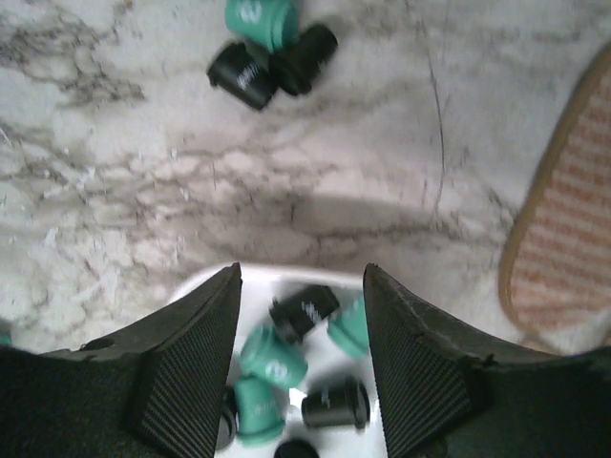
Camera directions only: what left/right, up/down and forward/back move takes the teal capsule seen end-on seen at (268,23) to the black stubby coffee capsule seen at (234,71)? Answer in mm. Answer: left: 23 millimeters, down: 28 millimeters, forward: 7 millimeters
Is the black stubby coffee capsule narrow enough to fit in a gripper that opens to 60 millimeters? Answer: yep
